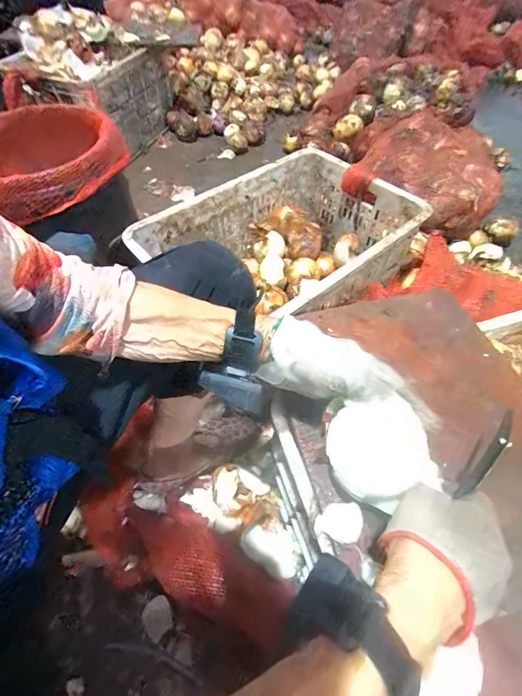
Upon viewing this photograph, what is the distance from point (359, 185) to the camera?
30.66 inches

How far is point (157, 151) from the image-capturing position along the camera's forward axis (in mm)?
1399

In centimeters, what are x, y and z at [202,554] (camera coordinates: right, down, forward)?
(-8.4, 29.8, 47.9)

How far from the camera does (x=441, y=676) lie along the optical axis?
25.6 cm

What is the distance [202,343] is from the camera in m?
0.32

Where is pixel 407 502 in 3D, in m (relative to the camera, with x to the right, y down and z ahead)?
(0.122, 0.128, 0.276)

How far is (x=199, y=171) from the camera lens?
1357 millimetres

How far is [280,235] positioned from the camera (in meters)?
0.85

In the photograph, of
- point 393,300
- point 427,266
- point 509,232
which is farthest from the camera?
point 509,232

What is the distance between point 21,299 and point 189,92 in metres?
1.65

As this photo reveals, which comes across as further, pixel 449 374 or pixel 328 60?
pixel 328 60

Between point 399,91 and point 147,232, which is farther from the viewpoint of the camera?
point 399,91

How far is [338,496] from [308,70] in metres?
2.14

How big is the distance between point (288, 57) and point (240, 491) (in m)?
2.24

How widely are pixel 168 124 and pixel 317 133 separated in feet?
2.14

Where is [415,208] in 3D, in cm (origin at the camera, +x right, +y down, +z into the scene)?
(32.2, -29.1, 69.3)

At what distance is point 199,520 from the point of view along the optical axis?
1.881 ft

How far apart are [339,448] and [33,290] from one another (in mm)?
301

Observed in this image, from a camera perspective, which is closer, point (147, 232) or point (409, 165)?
point (147, 232)

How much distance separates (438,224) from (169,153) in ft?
3.65

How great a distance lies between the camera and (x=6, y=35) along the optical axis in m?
1.21

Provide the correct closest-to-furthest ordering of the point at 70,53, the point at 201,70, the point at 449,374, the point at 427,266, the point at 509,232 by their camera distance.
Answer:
the point at 449,374 < the point at 427,266 < the point at 509,232 < the point at 70,53 < the point at 201,70

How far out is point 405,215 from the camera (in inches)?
28.50
